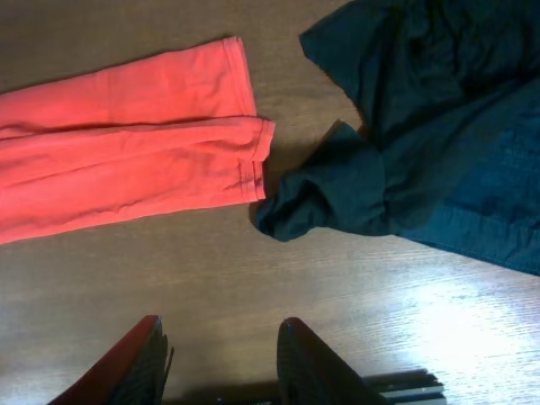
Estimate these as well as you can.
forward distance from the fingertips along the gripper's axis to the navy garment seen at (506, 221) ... 25.4 cm
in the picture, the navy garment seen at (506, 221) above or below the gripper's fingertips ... above
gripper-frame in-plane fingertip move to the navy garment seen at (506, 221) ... right: 28.8 cm, down: 9.8 cm
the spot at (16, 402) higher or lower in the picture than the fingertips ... lower
